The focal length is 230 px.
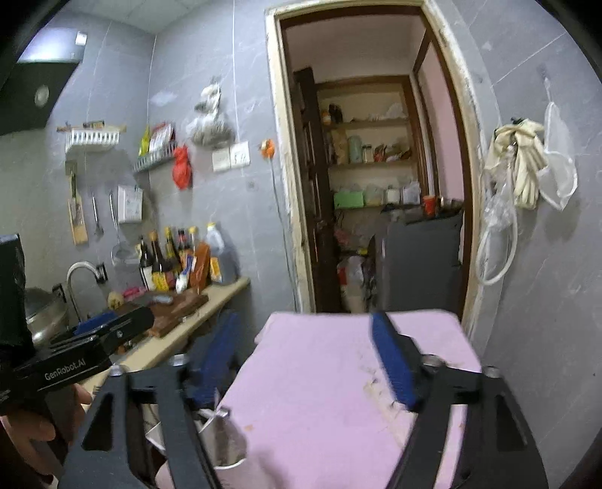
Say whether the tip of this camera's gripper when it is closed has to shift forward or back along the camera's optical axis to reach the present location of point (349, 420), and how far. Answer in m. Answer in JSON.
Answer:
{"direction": "forward", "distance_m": 0.159}

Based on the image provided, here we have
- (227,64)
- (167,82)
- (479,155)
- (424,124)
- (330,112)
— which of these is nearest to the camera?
(479,155)

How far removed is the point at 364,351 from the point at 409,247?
803mm

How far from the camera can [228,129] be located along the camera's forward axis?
0.764 metres

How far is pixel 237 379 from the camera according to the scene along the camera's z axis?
408mm

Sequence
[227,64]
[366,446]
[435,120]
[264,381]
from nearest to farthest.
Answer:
[366,446]
[264,381]
[227,64]
[435,120]

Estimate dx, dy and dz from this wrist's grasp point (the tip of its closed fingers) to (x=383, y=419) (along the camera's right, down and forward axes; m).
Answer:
(0.125, 0.220, 0.147)

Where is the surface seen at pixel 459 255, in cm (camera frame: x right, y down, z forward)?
(85.2, 1.1, 104.4)

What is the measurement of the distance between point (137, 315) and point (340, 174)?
6.837ft

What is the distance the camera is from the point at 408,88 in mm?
1482

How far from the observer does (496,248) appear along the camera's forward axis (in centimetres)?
63.4

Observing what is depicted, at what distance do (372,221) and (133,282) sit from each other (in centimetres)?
185.3

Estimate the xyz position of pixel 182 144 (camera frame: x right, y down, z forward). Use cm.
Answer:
(-54.9, -50.3, 87.0)

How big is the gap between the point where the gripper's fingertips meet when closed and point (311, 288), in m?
0.822

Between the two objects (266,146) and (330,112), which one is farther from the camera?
(330,112)

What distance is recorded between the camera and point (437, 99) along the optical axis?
111.1 cm

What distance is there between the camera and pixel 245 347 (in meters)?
1.084

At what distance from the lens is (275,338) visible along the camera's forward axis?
0.525m

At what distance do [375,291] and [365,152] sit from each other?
1199mm

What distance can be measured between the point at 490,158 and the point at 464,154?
0.159 m

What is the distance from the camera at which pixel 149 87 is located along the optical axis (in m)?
0.825

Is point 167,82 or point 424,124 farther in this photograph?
point 424,124

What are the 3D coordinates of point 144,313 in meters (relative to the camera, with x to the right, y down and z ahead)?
(-0.118, 0.044, 0.139)

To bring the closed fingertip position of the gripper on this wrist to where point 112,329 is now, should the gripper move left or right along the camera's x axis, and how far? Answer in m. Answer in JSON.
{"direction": "left", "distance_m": 0.125}

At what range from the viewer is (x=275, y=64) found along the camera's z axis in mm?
681

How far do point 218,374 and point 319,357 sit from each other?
0.402 metres

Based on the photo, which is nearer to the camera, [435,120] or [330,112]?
[435,120]
